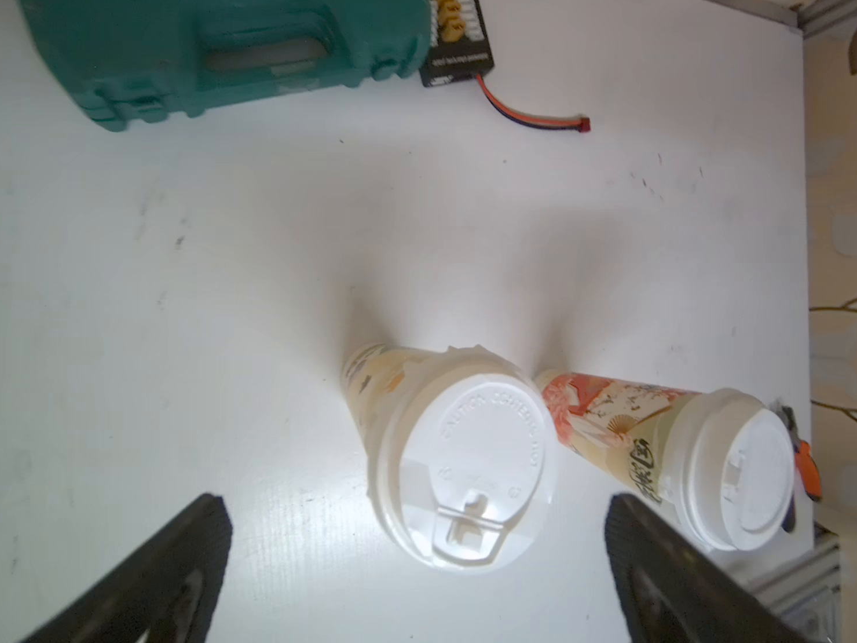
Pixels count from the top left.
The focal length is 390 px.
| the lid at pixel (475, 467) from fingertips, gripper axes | 2.4 cm to the right, 5.1 cm down, 5.7 cm forward |
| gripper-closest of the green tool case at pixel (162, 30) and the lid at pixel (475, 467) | The lid |
